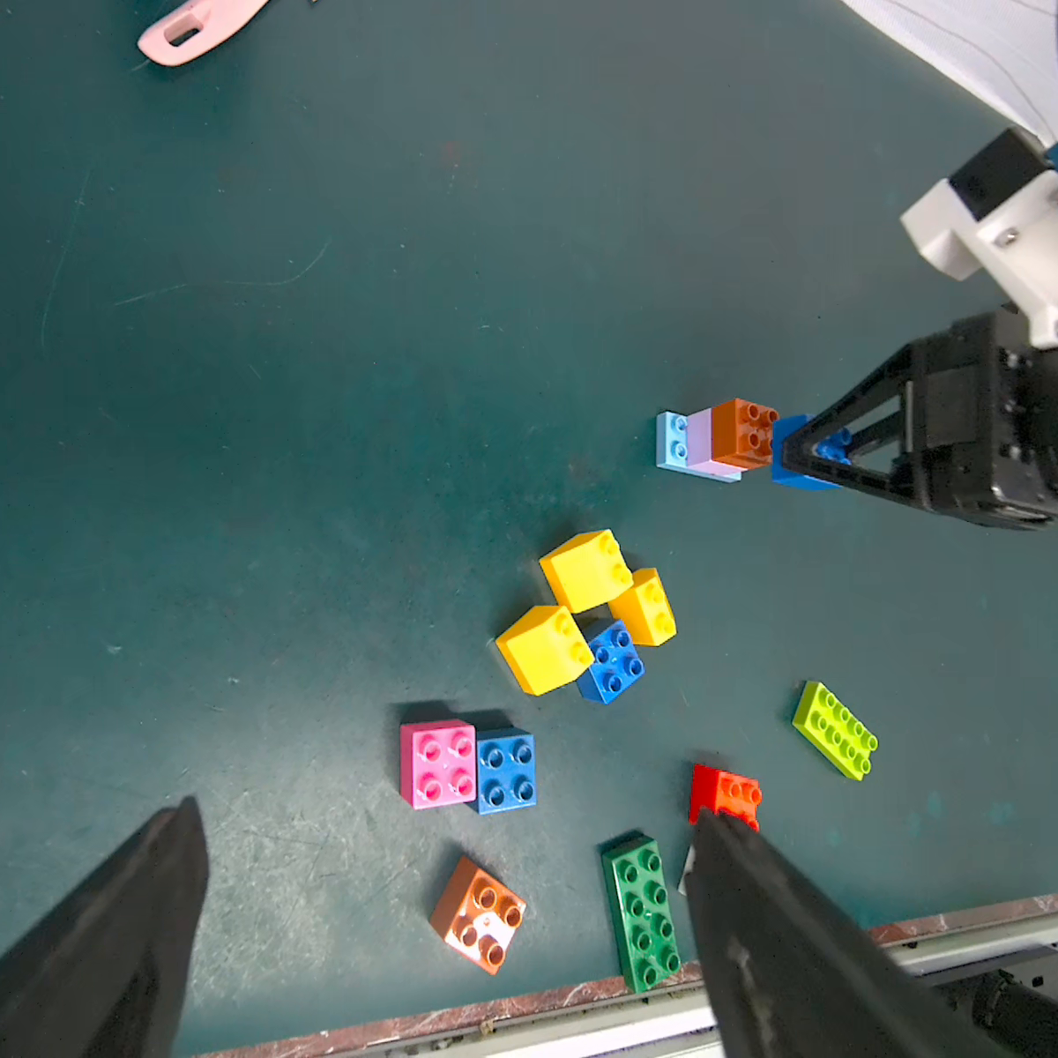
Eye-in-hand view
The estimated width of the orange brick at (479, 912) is 3.8 cm.
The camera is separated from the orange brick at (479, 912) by 27.1 cm.
